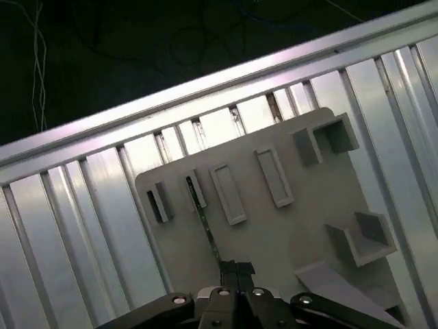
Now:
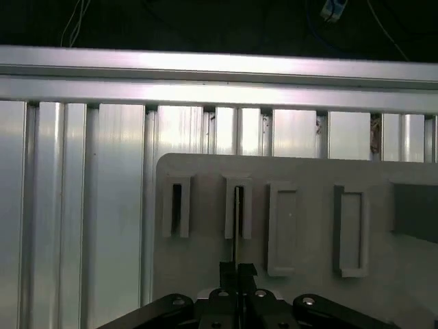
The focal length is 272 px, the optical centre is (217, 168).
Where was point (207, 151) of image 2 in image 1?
[166, 162]
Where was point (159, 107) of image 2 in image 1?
[125, 144]
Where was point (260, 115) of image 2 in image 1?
[193, 124]
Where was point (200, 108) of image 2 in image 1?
[151, 134]
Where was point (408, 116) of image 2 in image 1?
[291, 87]
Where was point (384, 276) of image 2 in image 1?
[311, 198]
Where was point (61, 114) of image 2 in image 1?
[64, 173]
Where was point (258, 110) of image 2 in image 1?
[189, 121]
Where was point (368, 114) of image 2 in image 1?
[264, 96]
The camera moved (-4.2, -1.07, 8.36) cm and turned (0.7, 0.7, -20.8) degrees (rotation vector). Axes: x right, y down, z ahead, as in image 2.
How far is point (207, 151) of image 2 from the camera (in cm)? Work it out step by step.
In image 1: (166, 162)
Lens distortion: small
Corrected for the turn = (166, 162) rotated by (-0.7, -0.7, 20.8) degrees = (168, 147)
Shift in x = 168 - 207 = -39 px
Pixels from centre = 168 - 217 = -49 px
Depth = (focal length · move right - pixels from centre · move ahead) / shift = (272 · (-4.2) - (-49) · 8.36) / (-39) = (-1142.4 - (-409.64)) / (-39) = -732.76 / (-39) = 18.8 cm
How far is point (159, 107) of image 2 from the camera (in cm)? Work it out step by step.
In image 1: (125, 144)
Lens distortion: small
Corrected for the turn = (125, 144) rotated by (-0.7, -0.7, 20.8) degrees = (135, 115)
Shift in x = 135 - 159 = -24 px
Pixels from centre = 135 - 217 = -82 px
Depth = (focal length · move right - pixels from centre · move ahead) / shift = (272 · (-4.2) - (-82) · 8.36) / (-24) = (-1142.4 - (-685.52)) / (-24) = -456.88 / (-24) = 19.0 cm
